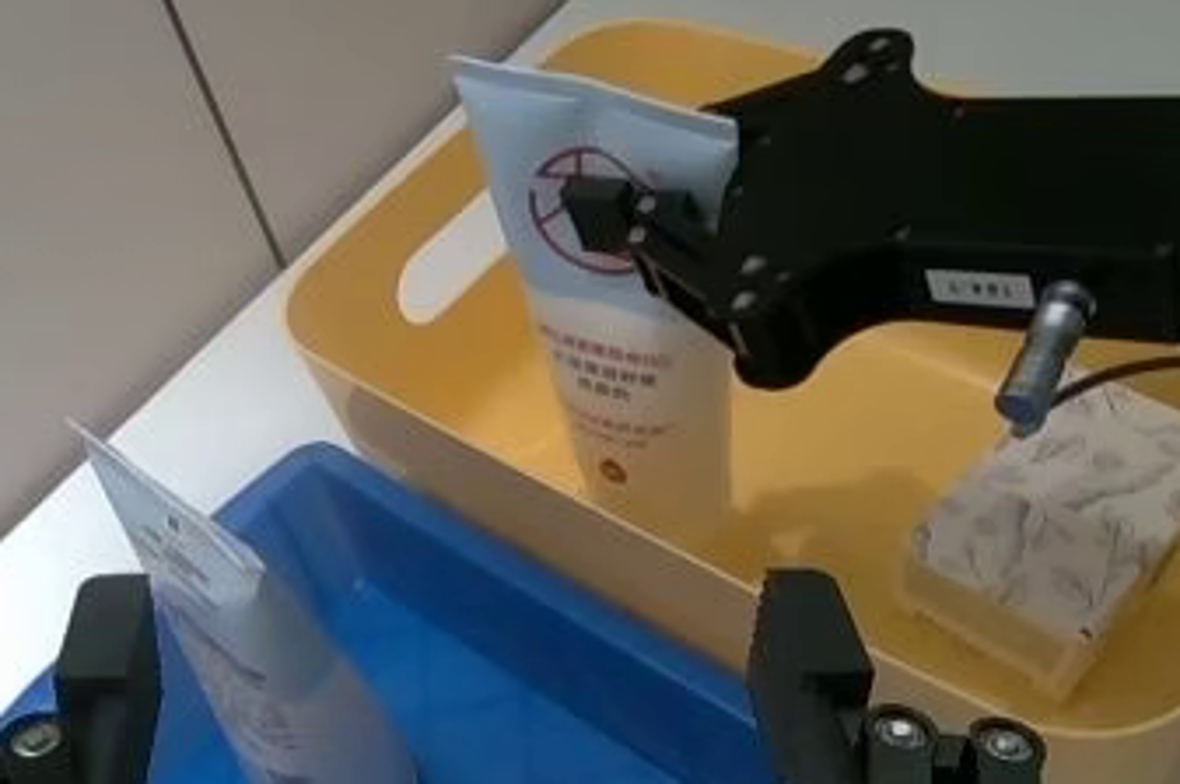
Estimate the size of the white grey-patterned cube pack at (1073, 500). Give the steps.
Physical span ≈ 9.9 cm
Opposite edges: (969, 639), (1148, 401)
Apparent span = √((1148 - 969)² + (639 - 401)²) = 298 px
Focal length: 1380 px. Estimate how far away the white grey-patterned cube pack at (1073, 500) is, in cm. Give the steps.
Depth = focal length · physical span / apparent span = 1380 · 9.9 / 298 = 45.8 cm
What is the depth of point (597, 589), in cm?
41.6
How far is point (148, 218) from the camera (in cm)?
60.8
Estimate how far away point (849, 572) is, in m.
0.49
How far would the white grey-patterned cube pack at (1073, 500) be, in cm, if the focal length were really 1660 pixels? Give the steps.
Depth = focal length · physical span / apparent span = 1660 · 9.9 / 298 = 55.1 cm
